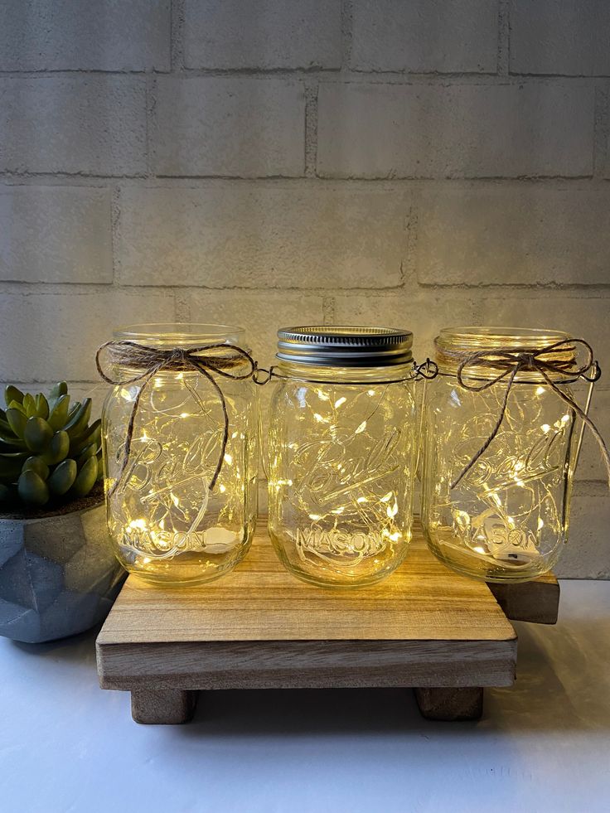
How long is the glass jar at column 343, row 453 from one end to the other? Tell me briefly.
Taking its longest dimension, the glass jar at column 343, row 453 measures about 13.7 cm.
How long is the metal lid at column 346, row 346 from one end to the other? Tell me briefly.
Taking its longest dimension, the metal lid at column 346, row 346 measures about 6.5 cm.
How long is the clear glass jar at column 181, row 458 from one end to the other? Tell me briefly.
Taking its longest dimension, the clear glass jar at column 181, row 458 measures about 13.9 cm.
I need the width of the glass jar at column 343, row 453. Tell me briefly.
The breadth of the glass jar at column 343, row 453 is about 7.6 cm.
